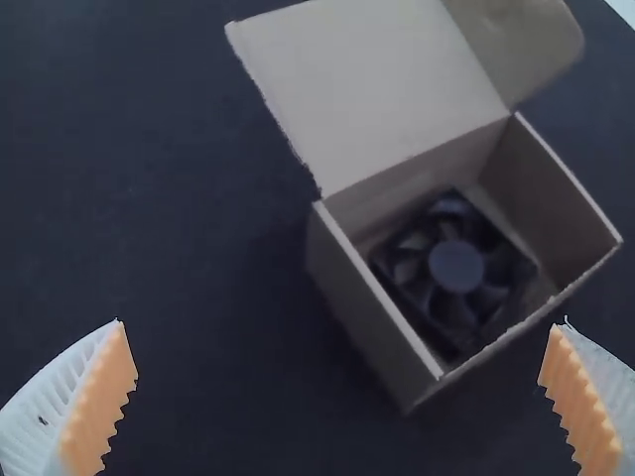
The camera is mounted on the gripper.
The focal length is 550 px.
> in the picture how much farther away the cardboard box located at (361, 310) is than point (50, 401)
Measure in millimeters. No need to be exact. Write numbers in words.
Two hundred thirty-eight millimetres.
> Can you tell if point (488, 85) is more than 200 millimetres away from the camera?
Yes.
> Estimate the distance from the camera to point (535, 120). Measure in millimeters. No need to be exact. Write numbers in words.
Five hundred two millimetres.
